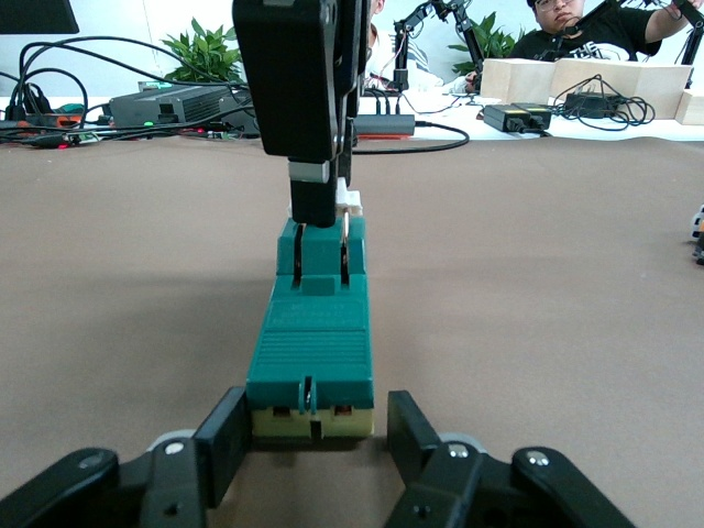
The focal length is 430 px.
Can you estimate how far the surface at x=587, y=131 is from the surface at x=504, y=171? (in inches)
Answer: 12.7 inches
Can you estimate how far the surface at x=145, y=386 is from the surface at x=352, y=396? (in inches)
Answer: 3.7 inches
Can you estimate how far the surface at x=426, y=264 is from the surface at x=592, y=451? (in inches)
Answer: 5.8 inches
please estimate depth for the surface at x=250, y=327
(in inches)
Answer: 8.5 inches
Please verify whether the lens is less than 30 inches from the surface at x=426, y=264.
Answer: yes
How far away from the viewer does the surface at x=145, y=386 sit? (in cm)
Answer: 17.8 centimeters
